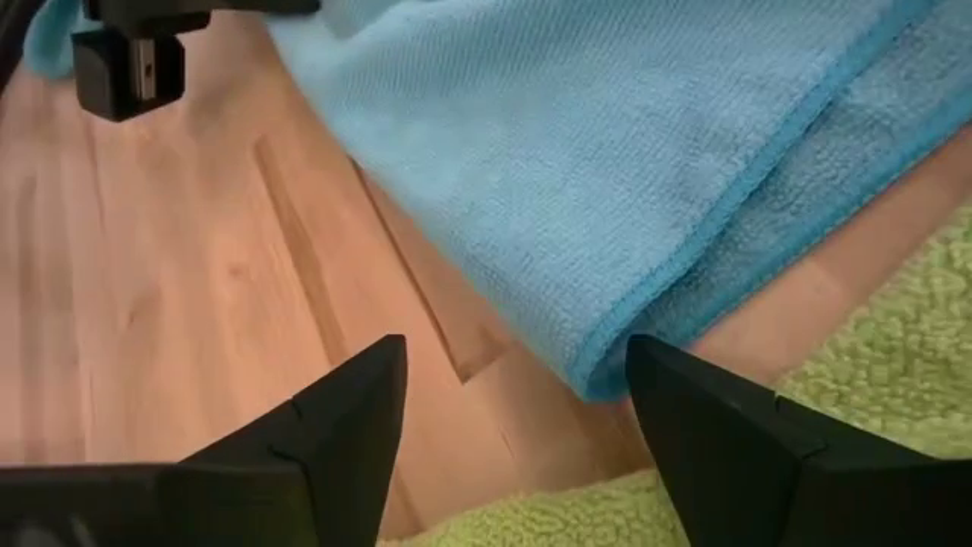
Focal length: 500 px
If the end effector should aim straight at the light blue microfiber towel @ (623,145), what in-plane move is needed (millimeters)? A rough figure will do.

Right: 24 millimeters and up: 42 millimeters

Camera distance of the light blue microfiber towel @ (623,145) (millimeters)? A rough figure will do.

Roughly 121 millimeters

